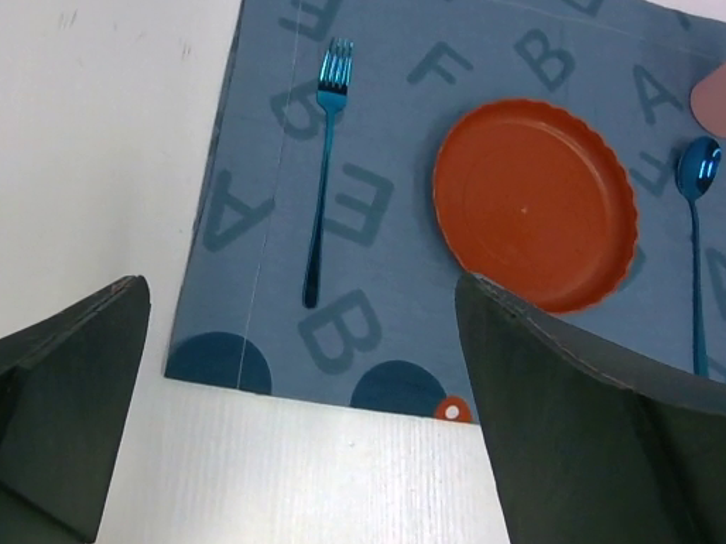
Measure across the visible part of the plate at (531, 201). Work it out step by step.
Physical size ≈ 17.6 cm
Edge pixels: (438, 150), (635, 252)
Apparent size = √((635 - 438)² + (252 - 150)²) = 222 px
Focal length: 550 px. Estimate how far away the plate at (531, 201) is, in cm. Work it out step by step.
Depth = focal length × physical size / apparent size = 550 × 17.6 / 222 = 43.6 cm
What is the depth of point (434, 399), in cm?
38.5
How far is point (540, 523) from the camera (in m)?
0.10
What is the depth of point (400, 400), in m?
0.38
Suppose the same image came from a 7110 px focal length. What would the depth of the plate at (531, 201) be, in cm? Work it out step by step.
Depth = focal length × physical size / apparent size = 7110 × 17.6 / 222 = 563.7 cm
